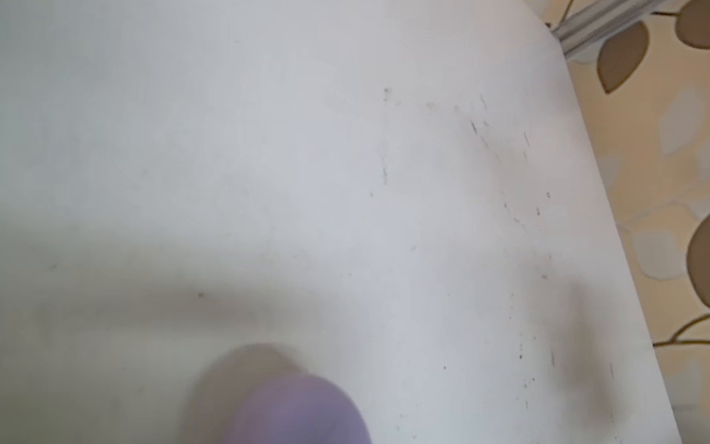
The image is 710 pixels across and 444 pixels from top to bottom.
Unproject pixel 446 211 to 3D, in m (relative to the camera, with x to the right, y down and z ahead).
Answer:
(0.050, -0.004, 0.245)

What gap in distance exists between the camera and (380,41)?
0.255 metres

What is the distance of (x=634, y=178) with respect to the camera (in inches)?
23.05

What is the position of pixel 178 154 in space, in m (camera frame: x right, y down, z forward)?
(-0.055, -0.019, 0.135)

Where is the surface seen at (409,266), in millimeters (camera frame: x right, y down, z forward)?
(25, 20, 204)

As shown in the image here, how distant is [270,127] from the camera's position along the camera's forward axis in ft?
0.553

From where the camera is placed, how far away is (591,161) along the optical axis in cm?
53.5

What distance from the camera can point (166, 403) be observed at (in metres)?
0.108

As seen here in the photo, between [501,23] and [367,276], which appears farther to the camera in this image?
[501,23]

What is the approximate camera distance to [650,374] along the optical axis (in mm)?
441

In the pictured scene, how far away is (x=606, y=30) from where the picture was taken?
62.0 cm

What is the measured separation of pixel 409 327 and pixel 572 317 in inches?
8.01

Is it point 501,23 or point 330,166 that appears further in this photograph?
point 501,23

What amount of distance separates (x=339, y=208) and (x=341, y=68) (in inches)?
2.84

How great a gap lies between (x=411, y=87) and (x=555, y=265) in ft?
0.591

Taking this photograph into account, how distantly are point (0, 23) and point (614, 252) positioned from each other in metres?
0.530

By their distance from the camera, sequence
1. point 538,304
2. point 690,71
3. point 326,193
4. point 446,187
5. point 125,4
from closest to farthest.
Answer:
point 125,4 < point 326,193 < point 446,187 < point 538,304 < point 690,71

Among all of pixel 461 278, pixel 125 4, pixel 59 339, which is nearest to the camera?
pixel 59 339

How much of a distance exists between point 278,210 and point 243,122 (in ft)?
0.107

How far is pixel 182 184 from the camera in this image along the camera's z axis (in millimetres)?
133

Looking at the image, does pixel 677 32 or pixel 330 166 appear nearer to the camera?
pixel 330 166

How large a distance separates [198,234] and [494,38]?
35.9 centimetres

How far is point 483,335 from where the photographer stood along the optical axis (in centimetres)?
23.2
